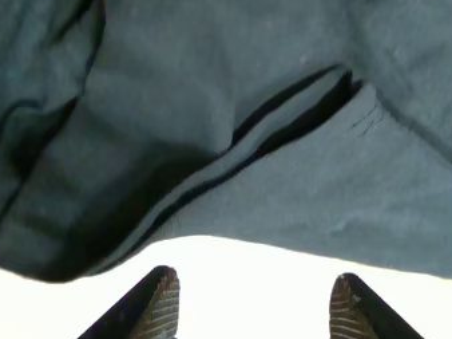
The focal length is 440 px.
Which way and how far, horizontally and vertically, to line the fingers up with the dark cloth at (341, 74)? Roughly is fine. The offset is 38mm right and 11mm up.
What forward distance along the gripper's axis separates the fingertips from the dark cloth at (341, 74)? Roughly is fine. About 118mm along the axis.
